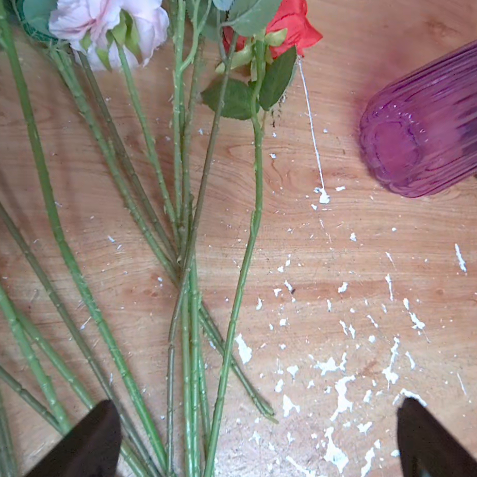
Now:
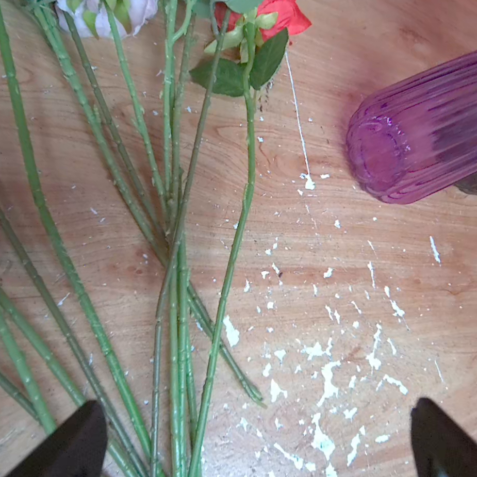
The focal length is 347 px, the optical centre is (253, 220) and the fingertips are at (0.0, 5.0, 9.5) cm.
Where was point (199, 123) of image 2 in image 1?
[208, 148]
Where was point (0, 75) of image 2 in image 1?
[21, 116]
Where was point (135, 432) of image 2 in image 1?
[152, 446]
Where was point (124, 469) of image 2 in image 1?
out of view
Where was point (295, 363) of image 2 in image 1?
[308, 379]
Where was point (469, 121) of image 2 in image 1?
out of view
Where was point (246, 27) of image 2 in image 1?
[255, 46]
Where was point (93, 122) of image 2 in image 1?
[107, 155]
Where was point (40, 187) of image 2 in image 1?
[59, 224]
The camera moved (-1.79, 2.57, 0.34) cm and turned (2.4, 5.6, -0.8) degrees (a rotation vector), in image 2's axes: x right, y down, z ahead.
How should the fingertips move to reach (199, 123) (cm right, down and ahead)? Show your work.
Match in image 1: (208, 148)
Lens distortion: small
Without the rotation = (208, 148) rotated by (-2.4, -5.6, 0.8) degrees = (174, 161)
Shift in y = 161 - 123 = 38 px
Pixels from centre = 161 - 220 = -59 px
Depth = (focal length * move down - pixels from centre * move ahead) / shift = (347 * 2.57 - (-59) * 0.34) / 38 = (891.79 - (-20.06)) / 38 = 911.85 / 38 = 24.0 cm
Right of the camera ~ -3.8 cm
Down from the camera ~ -6.3 cm
From the fingertips = (right, down, depth) - fingertips = (-3.8, -6.3, 24.0) - (0.0, 5.0, 9.5) = (-3.8, -11.3, 14.5) cm
Is that point where the fingertips would close? no
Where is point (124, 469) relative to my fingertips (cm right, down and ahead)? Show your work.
Match in image 1: out of view, so can't triangulate
Estimated depth ~ 19.9 cm
Right of the camera ~ -7.5 cm
Down from the camera ~ 13.4 cm
From the fingertips = (right, down, depth) - fingertips = (-7.5, 13.4, 19.9) - (0.0, 5.0, 9.5) = (-7.5, 8.4, 10.4) cm
Is that point where the fingertips would close? no
